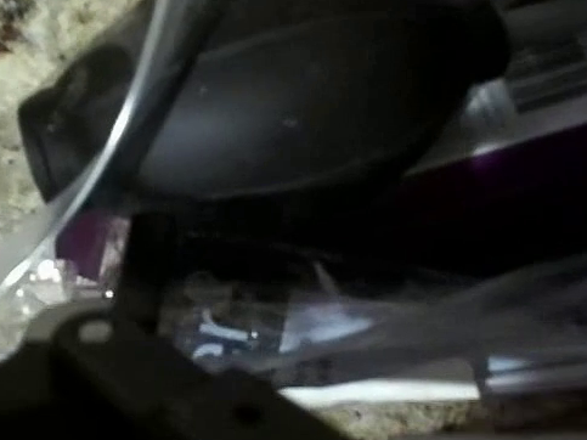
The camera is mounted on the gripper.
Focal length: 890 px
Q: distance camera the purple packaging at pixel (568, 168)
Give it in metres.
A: 0.168m.
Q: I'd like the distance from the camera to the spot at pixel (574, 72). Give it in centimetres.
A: The camera is 17.1cm from the spot at pixel (574, 72).
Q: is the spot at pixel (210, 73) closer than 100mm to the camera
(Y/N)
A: N
